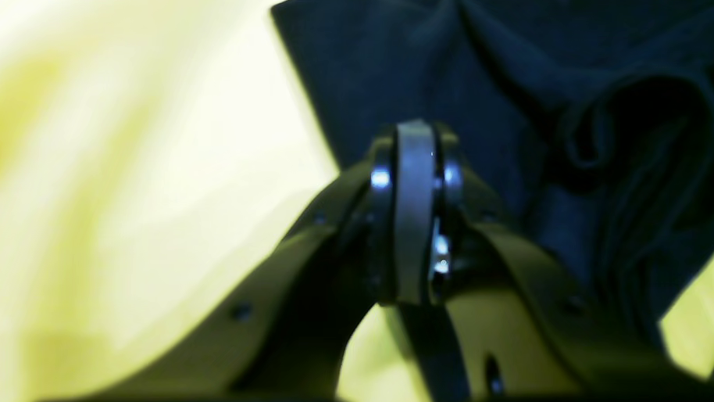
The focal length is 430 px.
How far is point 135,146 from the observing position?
142 mm

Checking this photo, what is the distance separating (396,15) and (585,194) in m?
0.138

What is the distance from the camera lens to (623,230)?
0.729 feet

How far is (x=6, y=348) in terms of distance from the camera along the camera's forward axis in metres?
0.121

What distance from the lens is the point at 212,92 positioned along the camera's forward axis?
0.155 meters

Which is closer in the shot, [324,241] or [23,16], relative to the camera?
[324,241]

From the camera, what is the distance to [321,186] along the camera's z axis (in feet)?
0.537

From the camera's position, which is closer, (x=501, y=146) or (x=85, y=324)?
(x=85, y=324)

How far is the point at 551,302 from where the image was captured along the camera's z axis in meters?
0.064

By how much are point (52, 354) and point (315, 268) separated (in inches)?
3.58

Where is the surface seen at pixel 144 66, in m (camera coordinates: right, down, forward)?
(-0.070, -0.045, 0.148)

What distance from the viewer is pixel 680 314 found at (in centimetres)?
24.0

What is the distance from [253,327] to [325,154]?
0.109 meters

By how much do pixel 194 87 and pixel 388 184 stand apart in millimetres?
92

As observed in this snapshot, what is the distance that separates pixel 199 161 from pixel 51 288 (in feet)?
0.174

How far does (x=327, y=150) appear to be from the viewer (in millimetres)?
168

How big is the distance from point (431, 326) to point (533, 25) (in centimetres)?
18.4

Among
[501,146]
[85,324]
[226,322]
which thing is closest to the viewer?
[226,322]

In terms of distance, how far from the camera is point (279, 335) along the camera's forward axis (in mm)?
66

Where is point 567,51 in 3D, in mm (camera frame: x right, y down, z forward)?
(131, -93, 247)

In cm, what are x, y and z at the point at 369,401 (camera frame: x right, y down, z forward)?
(0.5, 7.2, 15.6)

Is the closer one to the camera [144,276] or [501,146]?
[144,276]

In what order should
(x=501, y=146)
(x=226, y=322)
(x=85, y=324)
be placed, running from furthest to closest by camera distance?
(x=501, y=146) → (x=85, y=324) → (x=226, y=322)
